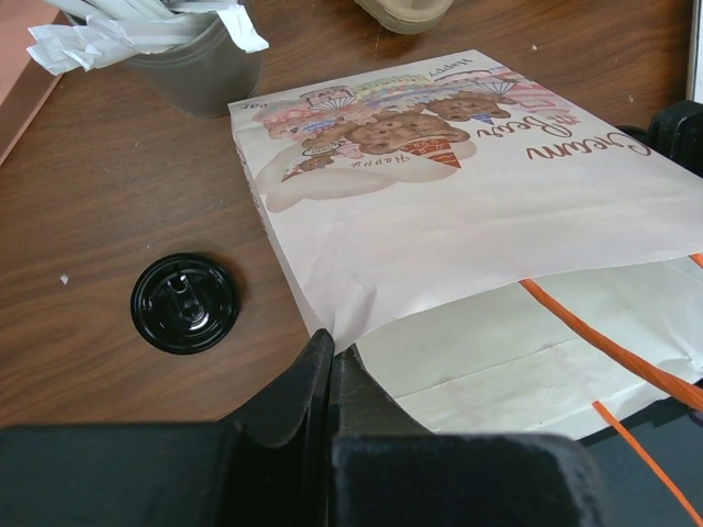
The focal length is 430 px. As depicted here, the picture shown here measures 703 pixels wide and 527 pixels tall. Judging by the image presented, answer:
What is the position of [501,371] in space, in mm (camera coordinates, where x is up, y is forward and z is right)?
(-58, 235, 79)

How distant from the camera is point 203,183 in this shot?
1.313 ft

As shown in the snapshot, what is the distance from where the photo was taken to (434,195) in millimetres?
181

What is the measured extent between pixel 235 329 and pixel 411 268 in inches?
12.34

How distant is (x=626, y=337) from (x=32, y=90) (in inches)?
18.87

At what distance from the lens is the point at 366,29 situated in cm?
40.4

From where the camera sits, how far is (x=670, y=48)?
0.448 meters

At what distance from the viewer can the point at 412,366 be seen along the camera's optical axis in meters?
0.228

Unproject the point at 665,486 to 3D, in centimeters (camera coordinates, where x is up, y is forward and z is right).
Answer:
(-26.3, 50.6, 36.6)

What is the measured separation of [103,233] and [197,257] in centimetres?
9.5

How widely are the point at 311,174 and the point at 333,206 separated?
36mm

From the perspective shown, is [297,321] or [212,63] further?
[297,321]

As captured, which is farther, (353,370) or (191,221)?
(191,221)

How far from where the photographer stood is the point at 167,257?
0.376 m

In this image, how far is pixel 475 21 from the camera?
417mm

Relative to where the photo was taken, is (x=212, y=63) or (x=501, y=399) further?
(x=212, y=63)

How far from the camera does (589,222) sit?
15.9 cm

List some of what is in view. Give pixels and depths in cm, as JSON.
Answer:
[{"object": "paper bag", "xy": [439, 210], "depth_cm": 17.3}]
